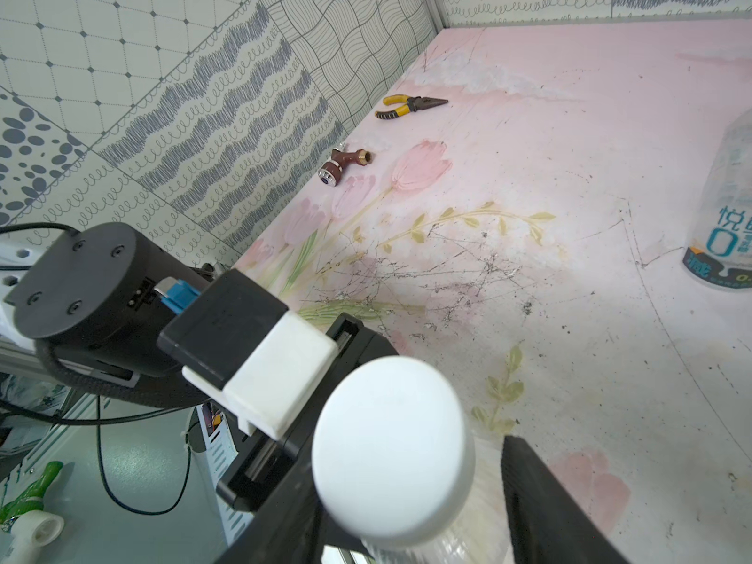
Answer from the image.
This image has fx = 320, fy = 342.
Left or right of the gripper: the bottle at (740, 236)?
From what I can see, right.
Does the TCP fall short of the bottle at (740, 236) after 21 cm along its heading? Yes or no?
no
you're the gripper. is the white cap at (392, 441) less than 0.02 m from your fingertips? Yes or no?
no
